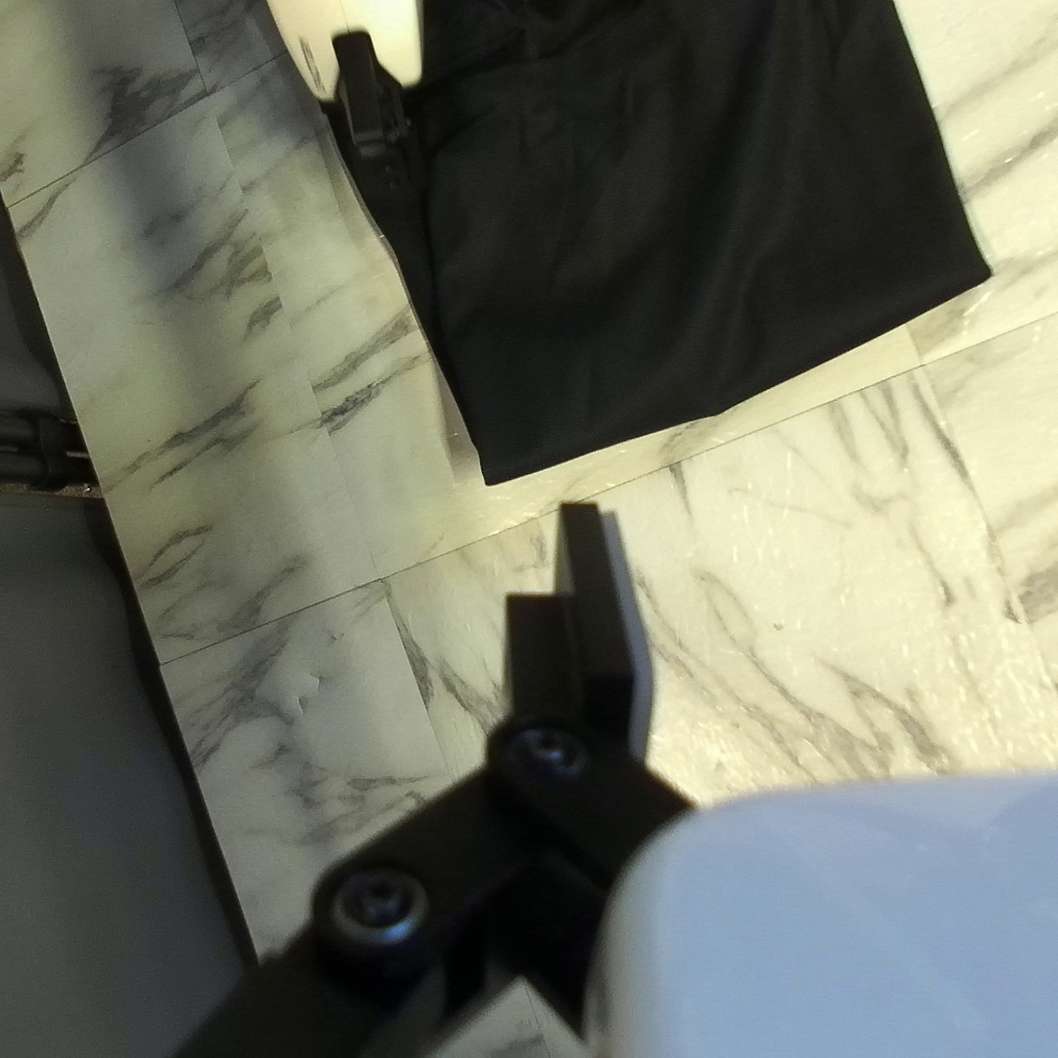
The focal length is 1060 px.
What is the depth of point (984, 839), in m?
0.073
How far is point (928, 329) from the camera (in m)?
0.519
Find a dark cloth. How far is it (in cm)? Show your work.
Location: (675, 218)
Opposite edges: (401, 268), (920, 83)
Size in the image = √((920 − 401)² + (268 − 83)²) = 551 px
Real size ≈ 27.5 cm
Distance = focal length × real size / size in the image = 1060 × 27.5 / 551 = 52.9 cm
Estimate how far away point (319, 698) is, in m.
0.621
